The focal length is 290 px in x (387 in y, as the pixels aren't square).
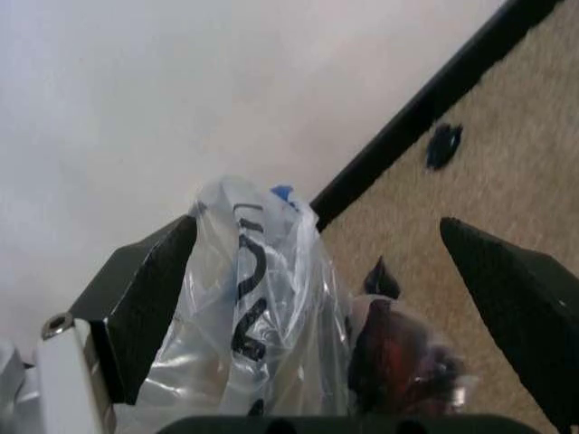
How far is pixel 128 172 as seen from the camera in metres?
0.451

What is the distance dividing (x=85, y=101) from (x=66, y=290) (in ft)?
1.133

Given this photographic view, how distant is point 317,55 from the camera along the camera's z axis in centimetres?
38.2

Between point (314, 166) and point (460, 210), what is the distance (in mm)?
210

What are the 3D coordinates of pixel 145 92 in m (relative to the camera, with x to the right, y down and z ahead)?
(-0.189, -0.127, 0.389)

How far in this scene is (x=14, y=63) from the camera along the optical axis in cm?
35.9

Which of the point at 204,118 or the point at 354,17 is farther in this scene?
the point at 204,118

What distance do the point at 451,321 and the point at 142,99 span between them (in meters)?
0.438

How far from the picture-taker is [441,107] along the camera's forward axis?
419mm

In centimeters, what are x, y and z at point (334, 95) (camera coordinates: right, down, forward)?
(6.6, -13.0, 41.1)

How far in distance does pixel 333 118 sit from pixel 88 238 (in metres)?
0.449

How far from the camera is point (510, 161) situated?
0.339 metres

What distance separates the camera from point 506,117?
359 mm

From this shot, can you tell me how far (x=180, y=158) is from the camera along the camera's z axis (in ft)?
1.462

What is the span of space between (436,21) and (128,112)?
418 mm

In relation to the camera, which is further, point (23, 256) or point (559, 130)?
point (23, 256)

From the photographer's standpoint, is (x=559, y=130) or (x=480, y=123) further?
(x=480, y=123)

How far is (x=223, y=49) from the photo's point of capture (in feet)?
1.209

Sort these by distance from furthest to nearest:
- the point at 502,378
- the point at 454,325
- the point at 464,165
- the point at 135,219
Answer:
the point at 135,219 → the point at 464,165 → the point at 454,325 → the point at 502,378

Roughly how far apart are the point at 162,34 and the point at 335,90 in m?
0.228

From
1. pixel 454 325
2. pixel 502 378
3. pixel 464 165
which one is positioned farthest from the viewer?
pixel 464 165

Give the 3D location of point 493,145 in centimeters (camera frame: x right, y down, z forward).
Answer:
(25.5, -6.9, 36.0)

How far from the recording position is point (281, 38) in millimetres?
367
